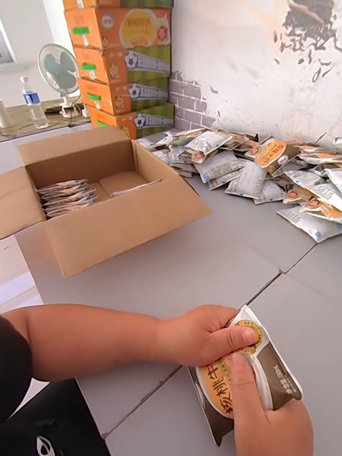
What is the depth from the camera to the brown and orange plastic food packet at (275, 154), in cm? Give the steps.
Opposite edges: (245, 155), (300, 151)
Actual size parallel to the image plane ≈ 15.9 cm
Apparent size = √((300 − 245)² + (155 − 151)²) = 55 px
Focal length ≈ 230 px
Distance = focal length × actual size / apparent size = 230 × 15.9 / 55 = 66.5 cm
